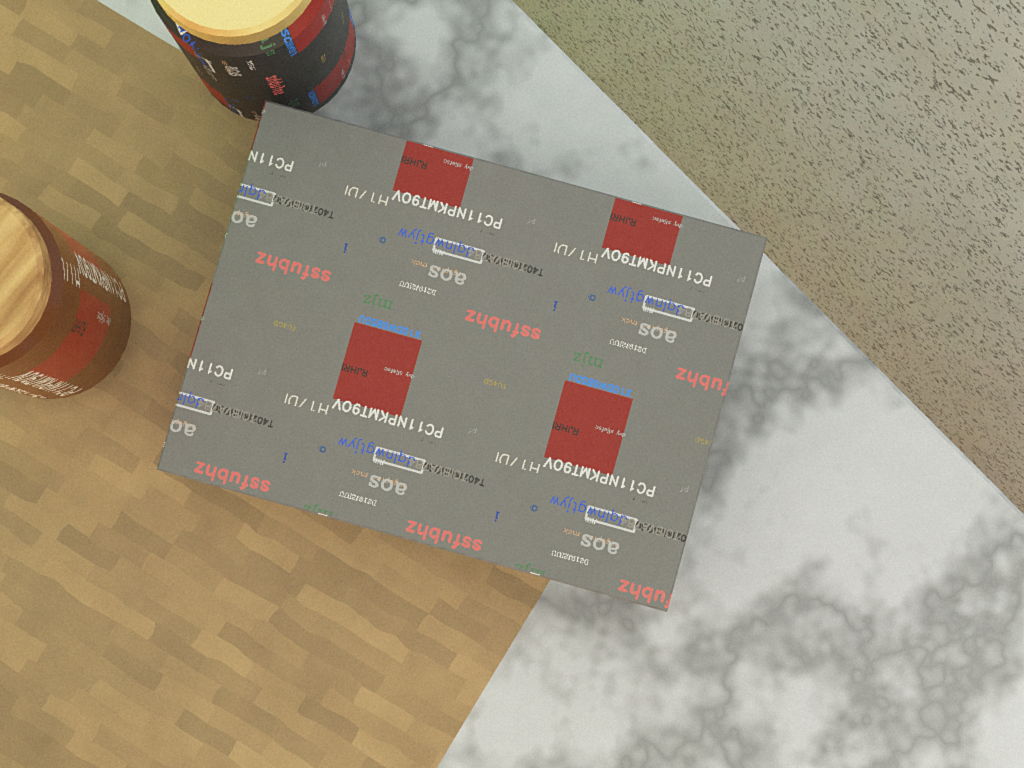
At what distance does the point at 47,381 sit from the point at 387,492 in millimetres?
144

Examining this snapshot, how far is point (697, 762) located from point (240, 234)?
29.7cm

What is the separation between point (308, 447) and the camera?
0.738 m

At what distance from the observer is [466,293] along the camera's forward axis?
74.3 cm

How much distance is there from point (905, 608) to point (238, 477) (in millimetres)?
292

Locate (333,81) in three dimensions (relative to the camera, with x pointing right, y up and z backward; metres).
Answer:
(-0.077, 0.130, -0.786)

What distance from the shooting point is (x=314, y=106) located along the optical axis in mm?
797

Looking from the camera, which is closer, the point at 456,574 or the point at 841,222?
the point at 456,574

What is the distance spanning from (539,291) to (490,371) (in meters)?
0.038

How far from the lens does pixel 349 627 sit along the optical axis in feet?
2.596

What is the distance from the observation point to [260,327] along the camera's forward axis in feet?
2.435

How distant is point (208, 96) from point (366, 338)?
0.150m

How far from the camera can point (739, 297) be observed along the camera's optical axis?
0.743 metres

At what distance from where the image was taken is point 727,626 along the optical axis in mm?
792

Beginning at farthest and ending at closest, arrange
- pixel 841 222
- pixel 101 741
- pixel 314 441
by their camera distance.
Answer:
pixel 841 222 > pixel 101 741 > pixel 314 441

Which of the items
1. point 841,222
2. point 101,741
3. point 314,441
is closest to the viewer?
point 314,441

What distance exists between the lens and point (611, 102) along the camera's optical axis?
32.01 inches

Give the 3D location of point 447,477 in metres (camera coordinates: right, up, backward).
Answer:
(-0.026, -0.038, -0.737)

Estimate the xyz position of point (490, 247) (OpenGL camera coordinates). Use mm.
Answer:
(-9, 56, -745)

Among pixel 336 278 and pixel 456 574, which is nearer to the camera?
pixel 336 278

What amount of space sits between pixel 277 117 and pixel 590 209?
0.134 meters

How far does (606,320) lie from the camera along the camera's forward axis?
742 millimetres

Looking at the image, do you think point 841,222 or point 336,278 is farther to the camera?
point 841,222
